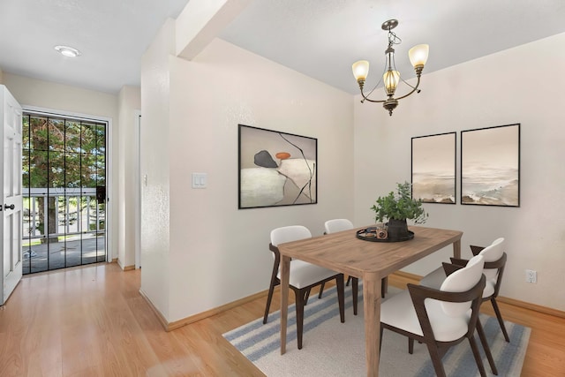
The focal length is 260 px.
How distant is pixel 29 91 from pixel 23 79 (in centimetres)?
15

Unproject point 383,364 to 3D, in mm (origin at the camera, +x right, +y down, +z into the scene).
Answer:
(664, 1154, 1708)

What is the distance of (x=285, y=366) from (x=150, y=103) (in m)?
2.48

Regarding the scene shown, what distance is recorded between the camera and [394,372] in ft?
5.35

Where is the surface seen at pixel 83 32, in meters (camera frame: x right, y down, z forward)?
(-1.74, -1.37, 2.28)

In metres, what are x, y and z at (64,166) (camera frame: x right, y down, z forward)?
(-3.21, -0.33, 3.83)

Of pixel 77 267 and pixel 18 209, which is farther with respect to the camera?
pixel 77 267

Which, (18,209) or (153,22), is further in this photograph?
(18,209)

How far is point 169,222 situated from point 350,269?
1.48m

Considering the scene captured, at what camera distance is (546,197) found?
2.37 meters

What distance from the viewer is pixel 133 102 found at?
355cm

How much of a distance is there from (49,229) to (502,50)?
6.34 meters

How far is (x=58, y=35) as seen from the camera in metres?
2.34

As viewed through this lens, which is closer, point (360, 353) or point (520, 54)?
point (360, 353)

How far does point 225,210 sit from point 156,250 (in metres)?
0.70

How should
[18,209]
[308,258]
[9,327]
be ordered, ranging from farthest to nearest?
[18,209] → [9,327] → [308,258]

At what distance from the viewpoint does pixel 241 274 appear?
8.39 feet

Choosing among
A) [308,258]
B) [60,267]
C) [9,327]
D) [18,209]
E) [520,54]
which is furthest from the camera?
[60,267]

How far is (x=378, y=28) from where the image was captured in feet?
7.16

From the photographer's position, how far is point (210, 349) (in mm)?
1854

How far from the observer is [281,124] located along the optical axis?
2865 mm

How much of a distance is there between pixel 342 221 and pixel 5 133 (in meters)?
3.53

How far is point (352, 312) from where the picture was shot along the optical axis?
2359mm
